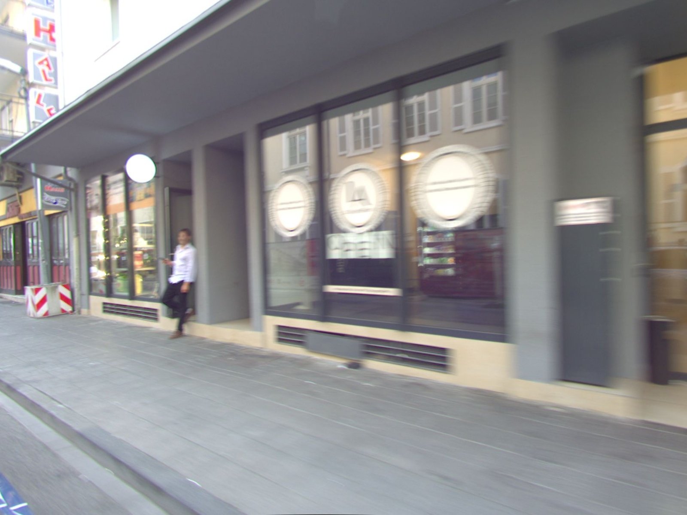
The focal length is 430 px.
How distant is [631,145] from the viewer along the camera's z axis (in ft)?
12.6

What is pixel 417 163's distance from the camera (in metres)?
11.7

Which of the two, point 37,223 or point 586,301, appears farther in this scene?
point 37,223

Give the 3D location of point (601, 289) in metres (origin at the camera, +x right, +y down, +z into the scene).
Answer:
(2.08, 0.25, 3.58)

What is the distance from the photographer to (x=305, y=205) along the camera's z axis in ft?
18.2

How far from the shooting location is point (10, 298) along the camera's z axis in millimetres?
14725

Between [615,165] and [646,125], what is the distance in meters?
0.45

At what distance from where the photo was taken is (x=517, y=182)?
12.8 ft

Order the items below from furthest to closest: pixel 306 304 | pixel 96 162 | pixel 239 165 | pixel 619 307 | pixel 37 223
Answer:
pixel 37 223
pixel 96 162
pixel 239 165
pixel 306 304
pixel 619 307

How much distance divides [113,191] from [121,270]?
8.06 feet

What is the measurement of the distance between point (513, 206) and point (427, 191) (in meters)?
0.86

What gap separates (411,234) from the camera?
15.2 feet

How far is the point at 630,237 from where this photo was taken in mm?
3775

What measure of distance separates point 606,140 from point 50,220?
13.8m

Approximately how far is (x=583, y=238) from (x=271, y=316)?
12.8ft

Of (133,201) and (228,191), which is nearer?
(228,191)

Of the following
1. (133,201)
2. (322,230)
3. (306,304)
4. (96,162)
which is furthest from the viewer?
(96,162)

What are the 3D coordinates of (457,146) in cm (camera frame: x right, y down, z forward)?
(111, -105, 424)

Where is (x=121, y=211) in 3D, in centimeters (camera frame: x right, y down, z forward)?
(-472, -95, 885)

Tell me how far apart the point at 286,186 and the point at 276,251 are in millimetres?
1034

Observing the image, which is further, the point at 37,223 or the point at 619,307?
the point at 37,223

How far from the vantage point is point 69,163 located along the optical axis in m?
9.61

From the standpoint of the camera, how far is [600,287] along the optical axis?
3572mm
